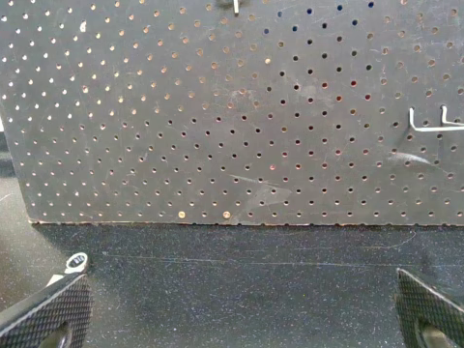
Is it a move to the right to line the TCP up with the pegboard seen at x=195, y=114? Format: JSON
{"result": false}

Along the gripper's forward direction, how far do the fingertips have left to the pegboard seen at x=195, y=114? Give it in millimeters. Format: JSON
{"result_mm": 237}

